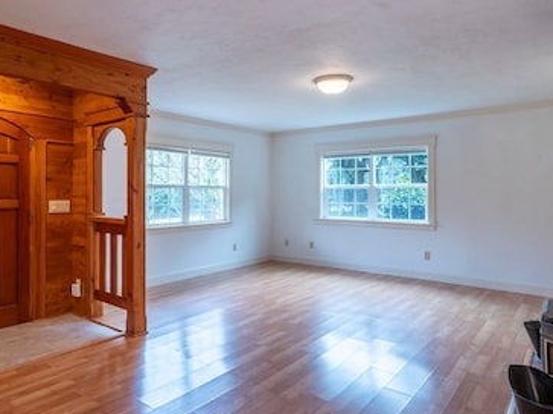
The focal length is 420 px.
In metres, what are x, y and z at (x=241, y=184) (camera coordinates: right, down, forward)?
(-0.62, -0.39, 7.13)

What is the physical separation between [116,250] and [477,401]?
10.2 feet

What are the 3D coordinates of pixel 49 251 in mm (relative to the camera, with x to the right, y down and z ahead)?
(-2306, 450, 4106)

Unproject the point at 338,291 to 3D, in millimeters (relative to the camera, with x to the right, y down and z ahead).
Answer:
(774, 1069, 5515)

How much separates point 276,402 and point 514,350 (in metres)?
2.16

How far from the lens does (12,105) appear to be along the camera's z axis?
3.74 meters

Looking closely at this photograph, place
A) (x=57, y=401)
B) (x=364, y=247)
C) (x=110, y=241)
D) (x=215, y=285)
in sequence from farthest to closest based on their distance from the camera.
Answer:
(x=364, y=247), (x=215, y=285), (x=110, y=241), (x=57, y=401)

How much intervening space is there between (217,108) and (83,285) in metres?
2.72

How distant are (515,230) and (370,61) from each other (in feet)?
11.1

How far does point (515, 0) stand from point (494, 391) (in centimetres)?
243

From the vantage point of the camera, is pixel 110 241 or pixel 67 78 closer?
pixel 67 78

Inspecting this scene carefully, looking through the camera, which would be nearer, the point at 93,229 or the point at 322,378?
the point at 322,378

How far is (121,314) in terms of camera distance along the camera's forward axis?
4359 mm

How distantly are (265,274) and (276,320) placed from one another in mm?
2274

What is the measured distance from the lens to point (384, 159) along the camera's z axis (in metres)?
6.61

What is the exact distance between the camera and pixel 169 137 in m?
5.77

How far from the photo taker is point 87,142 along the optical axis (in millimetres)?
4115

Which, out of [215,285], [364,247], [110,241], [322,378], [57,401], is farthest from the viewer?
[364,247]

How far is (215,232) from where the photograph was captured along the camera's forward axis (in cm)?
663

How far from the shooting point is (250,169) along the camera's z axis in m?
7.33

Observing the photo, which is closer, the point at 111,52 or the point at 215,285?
the point at 111,52

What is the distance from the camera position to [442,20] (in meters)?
2.76

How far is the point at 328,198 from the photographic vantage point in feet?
23.7
